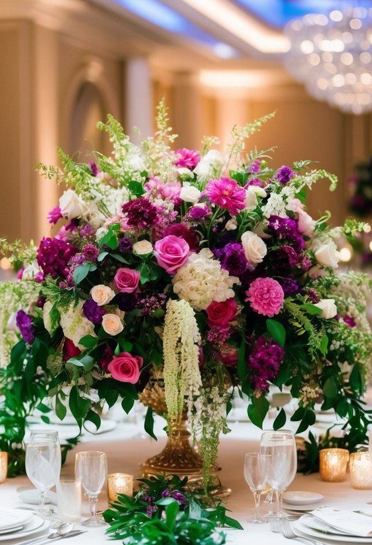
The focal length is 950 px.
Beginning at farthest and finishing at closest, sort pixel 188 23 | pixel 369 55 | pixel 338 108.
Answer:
pixel 338 108, pixel 188 23, pixel 369 55

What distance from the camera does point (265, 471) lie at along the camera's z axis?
2.08m

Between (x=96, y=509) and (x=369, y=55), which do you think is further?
(x=369, y=55)

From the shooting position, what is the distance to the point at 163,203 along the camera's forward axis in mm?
2344

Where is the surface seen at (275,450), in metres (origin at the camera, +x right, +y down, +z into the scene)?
(0.20, 0.39, 2.09)

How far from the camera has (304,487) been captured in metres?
2.49

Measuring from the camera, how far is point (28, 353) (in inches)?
95.4

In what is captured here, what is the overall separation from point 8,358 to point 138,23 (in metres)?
7.75

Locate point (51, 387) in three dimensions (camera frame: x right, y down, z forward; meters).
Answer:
(-0.34, 0.29, 2.35)

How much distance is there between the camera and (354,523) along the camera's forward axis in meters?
2.04

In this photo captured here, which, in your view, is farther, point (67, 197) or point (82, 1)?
point (82, 1)

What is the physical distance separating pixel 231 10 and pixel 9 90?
2.97m

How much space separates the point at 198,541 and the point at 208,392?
0.46 m

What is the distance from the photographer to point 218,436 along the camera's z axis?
2.19 metres

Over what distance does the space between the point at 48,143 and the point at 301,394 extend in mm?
6739

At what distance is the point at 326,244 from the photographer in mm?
2436

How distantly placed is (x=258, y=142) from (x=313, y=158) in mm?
1661

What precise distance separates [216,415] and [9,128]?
6789mm

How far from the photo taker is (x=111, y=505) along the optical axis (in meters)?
2.14

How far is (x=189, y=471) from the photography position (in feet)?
8.13

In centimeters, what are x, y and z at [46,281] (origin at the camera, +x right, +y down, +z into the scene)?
(-34, 2, 234)

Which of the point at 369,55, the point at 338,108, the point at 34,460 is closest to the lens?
the point at 34,460

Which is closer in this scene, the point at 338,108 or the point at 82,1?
the point at 82,1
